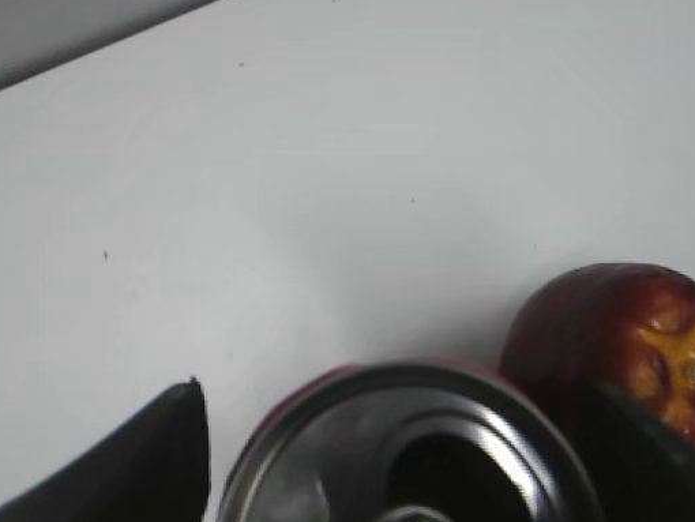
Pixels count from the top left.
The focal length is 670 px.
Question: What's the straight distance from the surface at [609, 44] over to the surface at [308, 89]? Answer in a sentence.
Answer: The estimated distance from the surface at [308, 89] to the surface at [609, 44] is 11.6 cm.

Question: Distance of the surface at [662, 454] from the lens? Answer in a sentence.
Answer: Looking through the camera, the surface at [662, 454] is about 9.0 cm away.

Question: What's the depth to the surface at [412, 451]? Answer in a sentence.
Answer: In camera coordinates, the surface at [412, 451] has a depth of 8.7 cm.

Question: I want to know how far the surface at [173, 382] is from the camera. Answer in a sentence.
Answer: Along the camera's viewing axis, the surface at [173, 382] is 23.1 cm out.

